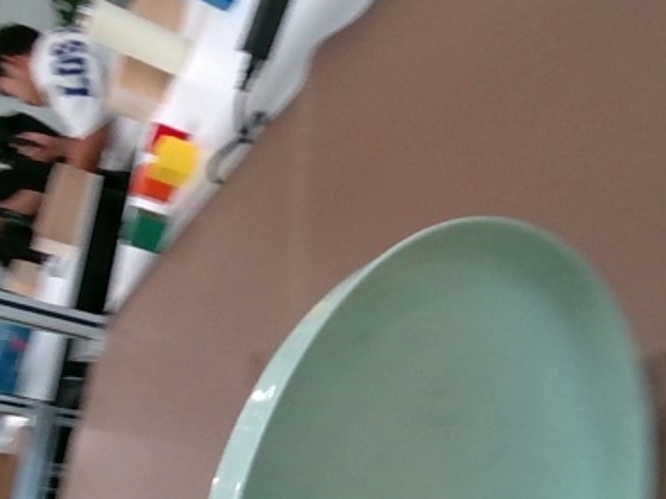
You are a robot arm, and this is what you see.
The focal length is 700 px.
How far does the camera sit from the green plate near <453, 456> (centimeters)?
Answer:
19.9 cm
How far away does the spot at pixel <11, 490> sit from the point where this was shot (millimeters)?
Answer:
1729 mm
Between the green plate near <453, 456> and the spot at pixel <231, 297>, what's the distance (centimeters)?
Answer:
49.2 cm
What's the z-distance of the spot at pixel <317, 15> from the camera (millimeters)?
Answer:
692 mm
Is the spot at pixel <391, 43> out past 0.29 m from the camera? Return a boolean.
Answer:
True
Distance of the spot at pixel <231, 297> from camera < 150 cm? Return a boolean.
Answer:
True
